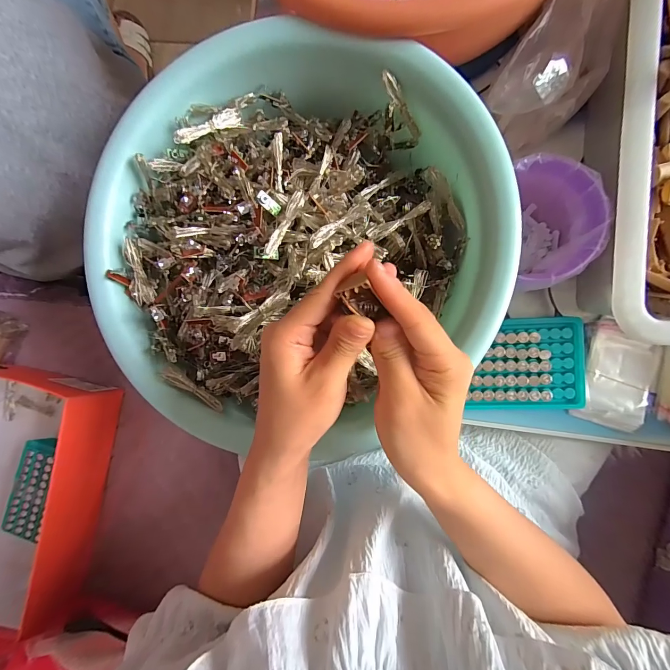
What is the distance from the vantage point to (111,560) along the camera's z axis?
0.481 meters

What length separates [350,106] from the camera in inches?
13.52

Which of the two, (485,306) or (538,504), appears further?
(538,504)

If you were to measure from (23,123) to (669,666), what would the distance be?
2.449ft

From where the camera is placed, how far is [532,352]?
0.362m

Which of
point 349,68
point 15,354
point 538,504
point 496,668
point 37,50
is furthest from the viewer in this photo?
point 15,354

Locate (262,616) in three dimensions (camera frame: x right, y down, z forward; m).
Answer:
(-0.042, 0.163, 0.200)

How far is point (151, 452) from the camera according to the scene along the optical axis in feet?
1.614

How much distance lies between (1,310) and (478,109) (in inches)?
28.48

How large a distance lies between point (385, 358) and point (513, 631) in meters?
0.187

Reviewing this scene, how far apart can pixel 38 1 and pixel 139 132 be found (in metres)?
0.297

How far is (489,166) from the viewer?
267mm

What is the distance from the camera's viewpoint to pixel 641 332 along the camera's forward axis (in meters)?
0.258

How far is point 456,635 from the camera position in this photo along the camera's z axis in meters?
0.196

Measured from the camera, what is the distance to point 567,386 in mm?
361

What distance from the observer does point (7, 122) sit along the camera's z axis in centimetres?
39.7

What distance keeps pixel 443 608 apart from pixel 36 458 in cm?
54.4

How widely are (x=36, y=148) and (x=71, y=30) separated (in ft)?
0.531

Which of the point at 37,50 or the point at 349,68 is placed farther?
the point at 37,50

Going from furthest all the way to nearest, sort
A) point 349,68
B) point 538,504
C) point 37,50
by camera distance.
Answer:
1. point 37,50
2. point 538,504
3. point 349,68

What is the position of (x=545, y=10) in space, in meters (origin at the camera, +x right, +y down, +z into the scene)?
(0.185, -0.285, 0.302)

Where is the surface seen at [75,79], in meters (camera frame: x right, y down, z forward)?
(-0.335, -0.331, 0.445)

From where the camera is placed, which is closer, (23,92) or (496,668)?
(496,668)
